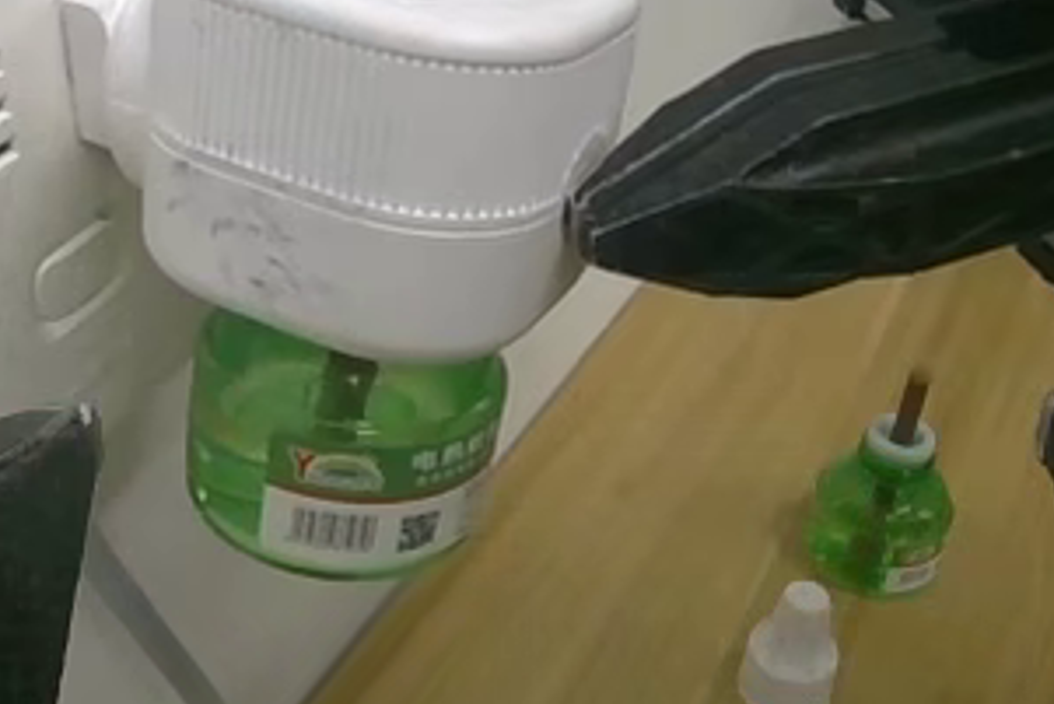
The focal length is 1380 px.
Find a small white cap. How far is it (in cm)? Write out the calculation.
Pixel: (789, 670)
Opposite edges: (747, 653), (838, 653)
Apparent size = 838 − 747 = 91 px
True size ≈ 2.4 cm
Distance from the camera = focal length × true size / apparent size = 1380 × 2.4 / 91 = 36.4 cm
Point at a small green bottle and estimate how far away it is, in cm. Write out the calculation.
Pixel: (880, 520)
Opposite edges: (813, 509), (939, 478)
Apparent size = √((939 − 813)² + (509 − 478)²) = 130 px
True size ≈ 3.8 cm
Distance from the camera = focal length × true size / apparent size = 1380 × 3.8 / 130 = 40.3 cm
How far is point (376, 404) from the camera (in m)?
0.171
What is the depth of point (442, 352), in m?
0.160
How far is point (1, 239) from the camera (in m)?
0.195
